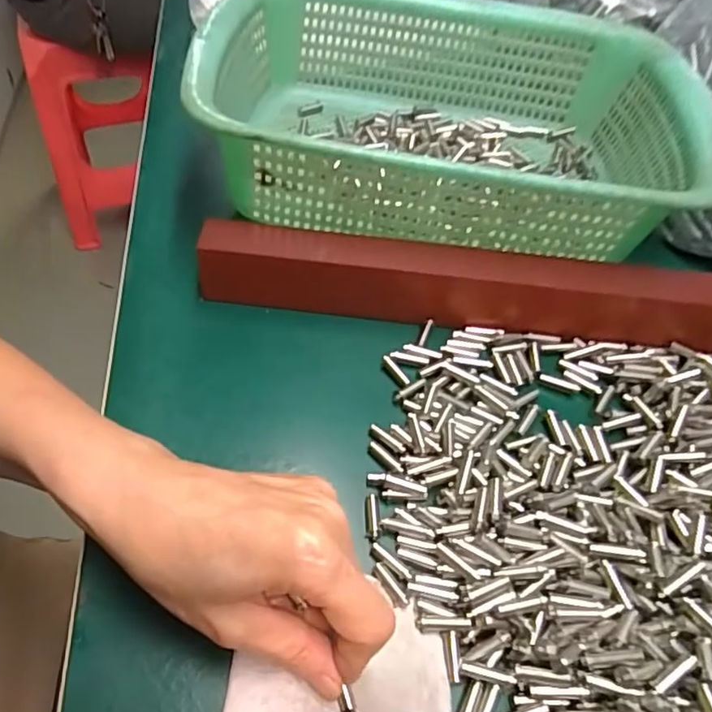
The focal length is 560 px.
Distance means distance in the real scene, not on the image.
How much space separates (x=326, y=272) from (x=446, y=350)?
7.9cm

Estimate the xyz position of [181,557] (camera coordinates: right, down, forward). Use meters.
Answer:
(-0.058, 0.067, 0.170)

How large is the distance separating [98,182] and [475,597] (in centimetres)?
143.3

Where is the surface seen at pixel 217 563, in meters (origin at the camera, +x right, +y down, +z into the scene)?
(-0.046, 0.069, 0.170)

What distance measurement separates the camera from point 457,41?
45.7cm

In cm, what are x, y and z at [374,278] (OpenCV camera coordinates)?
(0.7, -3.8, 31.3)

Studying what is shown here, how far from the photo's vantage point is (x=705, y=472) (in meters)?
0.277

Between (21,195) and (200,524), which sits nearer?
(200,524)

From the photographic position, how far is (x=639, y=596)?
23.2 centimetres

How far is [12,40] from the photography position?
118.5 cm

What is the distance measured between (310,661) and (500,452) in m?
0.138

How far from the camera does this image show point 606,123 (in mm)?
453

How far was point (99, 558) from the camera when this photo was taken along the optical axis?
0.212 m

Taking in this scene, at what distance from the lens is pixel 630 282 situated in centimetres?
32.5

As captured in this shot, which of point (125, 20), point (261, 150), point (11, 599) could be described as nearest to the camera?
point (261, 150)

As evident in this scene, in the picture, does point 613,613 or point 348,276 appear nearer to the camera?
point 613,613

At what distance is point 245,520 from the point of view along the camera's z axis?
177 millimetres

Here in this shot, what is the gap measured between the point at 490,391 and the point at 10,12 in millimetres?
1303

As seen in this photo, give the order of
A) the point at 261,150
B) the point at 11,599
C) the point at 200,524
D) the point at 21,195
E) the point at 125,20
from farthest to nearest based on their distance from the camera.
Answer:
the point at 21,195
the point at 125,20
the point at 11,599
the point at 261,150
the point at 200,524

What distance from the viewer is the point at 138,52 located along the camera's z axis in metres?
1.139

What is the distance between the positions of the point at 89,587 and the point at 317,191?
9.21 inches

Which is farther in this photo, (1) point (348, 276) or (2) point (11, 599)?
(2) point (11, 599)

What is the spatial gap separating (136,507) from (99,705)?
8.2cm
